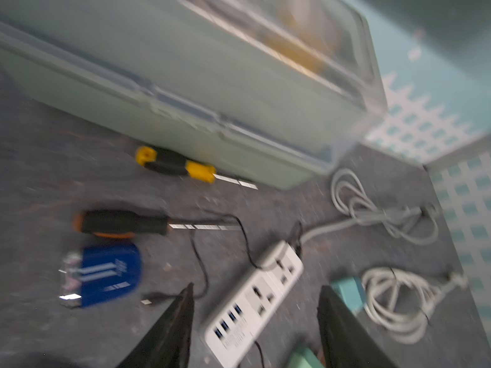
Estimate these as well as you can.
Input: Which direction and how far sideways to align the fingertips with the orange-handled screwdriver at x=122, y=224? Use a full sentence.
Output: Seen from the wrist camera, the orange-handled screwdriver at x=122, y=224 is offset from the fingertips by 6.0 inches to the left.
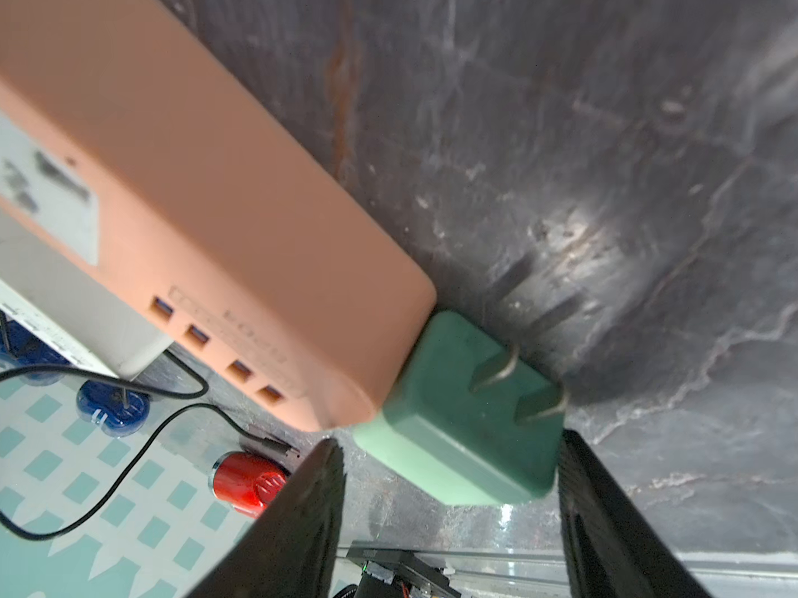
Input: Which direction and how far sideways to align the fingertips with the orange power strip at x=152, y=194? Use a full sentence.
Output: Seen from the wrist camera, the orange power strip at x=152, y=194 is offset from the fingertips by 2.1 inches to the left.
